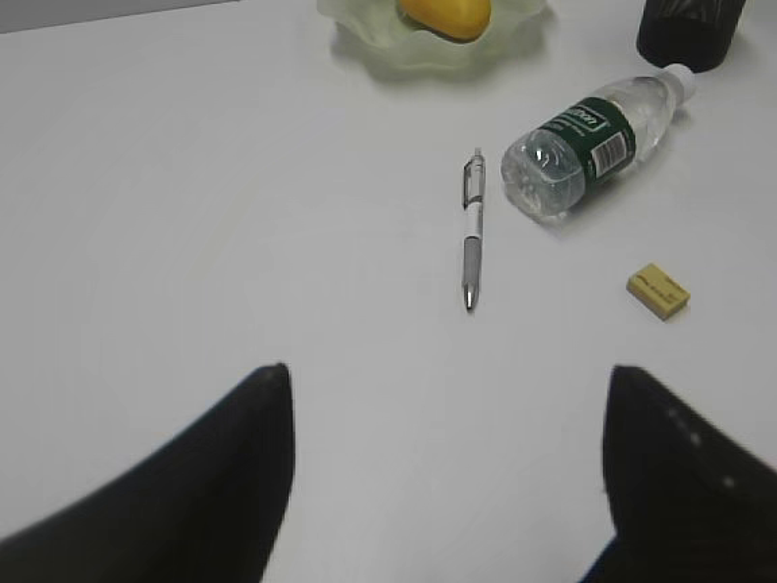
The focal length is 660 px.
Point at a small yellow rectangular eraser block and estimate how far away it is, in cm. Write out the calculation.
Location: (657, 292)
Edge pixels: (636, 272), (679, 309)
Apparent size = √((679 − 636)² + (309 − 272)²) = 57 px
True size ≈ 3.4 cm
Distance = focal length × true size ÷ apparent size = 660 × 3.4 ÷ 57 = 39.4 cm
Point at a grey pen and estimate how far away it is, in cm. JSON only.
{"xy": [475, 170], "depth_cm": 49.3}
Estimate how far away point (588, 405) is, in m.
0.378
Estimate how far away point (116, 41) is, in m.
0.631
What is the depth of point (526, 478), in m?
0.352
